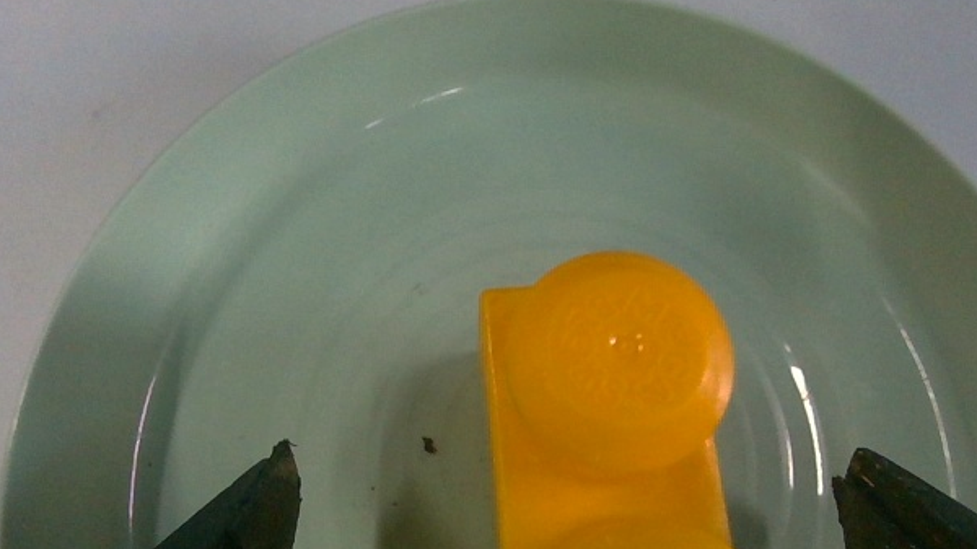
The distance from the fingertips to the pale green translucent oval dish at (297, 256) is 7.0 cm.
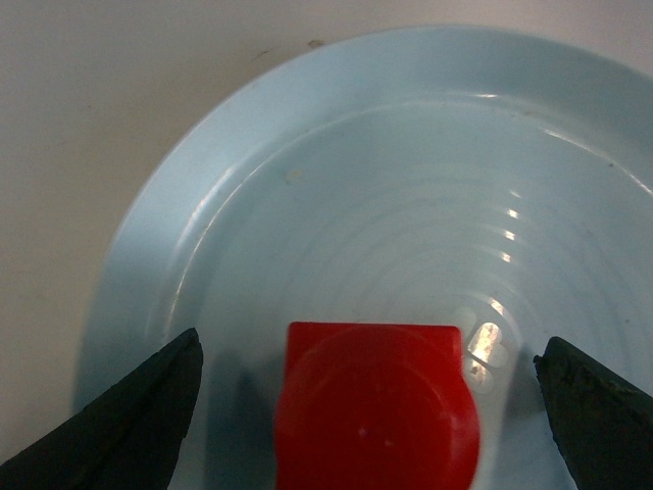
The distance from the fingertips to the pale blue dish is 6.0 cm.
